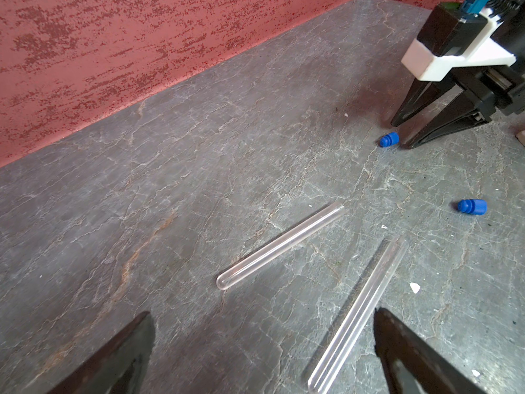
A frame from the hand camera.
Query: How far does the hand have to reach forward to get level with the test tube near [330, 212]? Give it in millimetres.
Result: ~149 millimetres
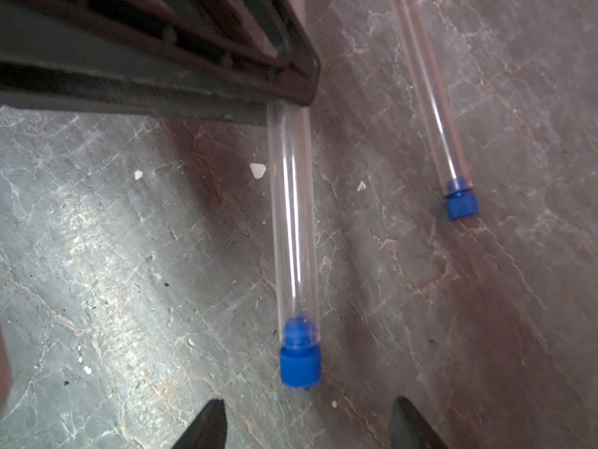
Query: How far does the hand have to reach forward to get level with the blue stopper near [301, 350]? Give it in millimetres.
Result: ~21 millimetres
